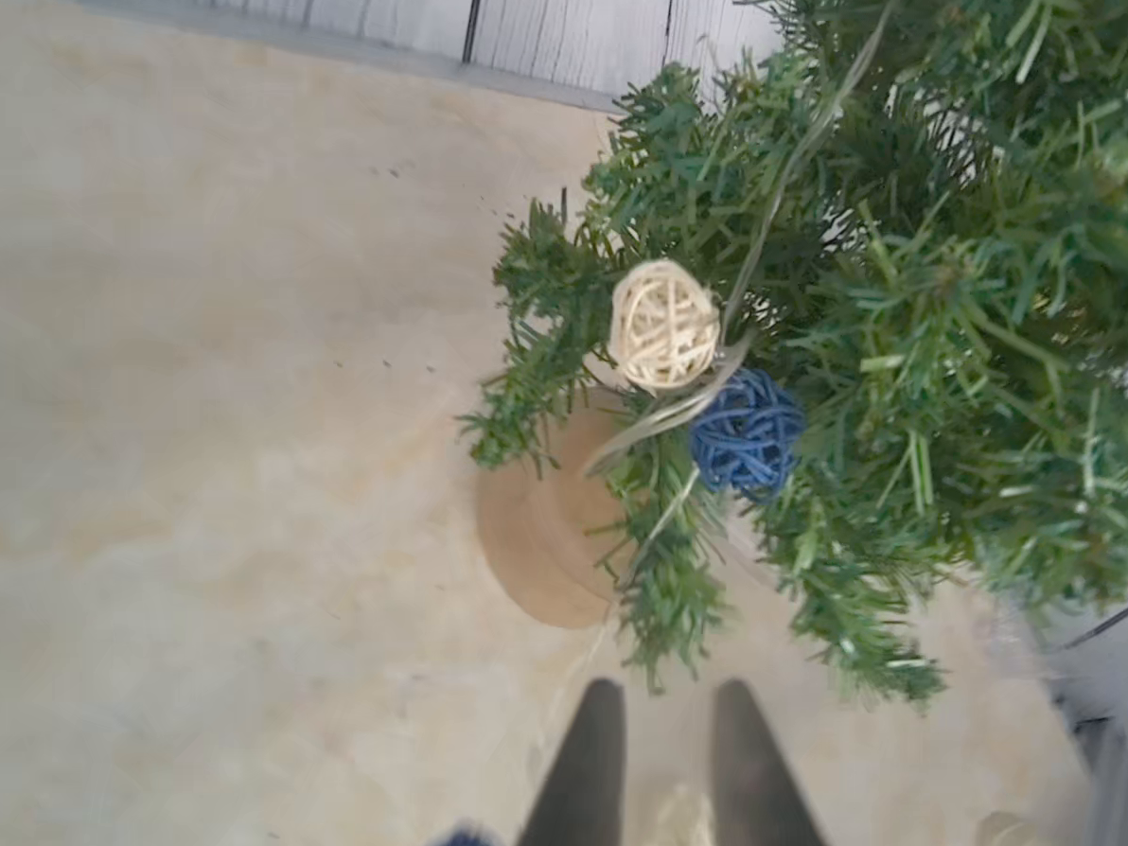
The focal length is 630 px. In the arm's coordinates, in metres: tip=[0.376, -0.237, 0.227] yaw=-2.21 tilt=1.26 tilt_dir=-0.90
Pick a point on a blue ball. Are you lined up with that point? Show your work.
Blue ball: pixel (756, 464)
Spot straight below the gripper: (273, 817)
Offset right in the picture ≈ 0.032 m
Offset up in the picture ≈ 0.047 m
Picture right, in the arm's axes = (cos(yaw), sin(yaw)) = (cos(-2.21), sin(-2.21)) = (-0.597, -0.803)
Picture up, in the arm's axes = (-sin(yaw), cos(yaw)) = (0.803, -0.597)
Move = offset right × picture right + offset up × picture up = 0.032 × (-0.597, -0.803) + 0.047 × (0.803, -0.597) = (0.019, -0.054) m
New position = tip + move = (0.376, -0.237) + (0.019, -0.054) = (0.395, -0.291) m
Length of the move = √(0.019² + (-0.054)²) = 0.057 m
Lined up (within 0.02 m)? 0.057 ≥ 0.02, so no
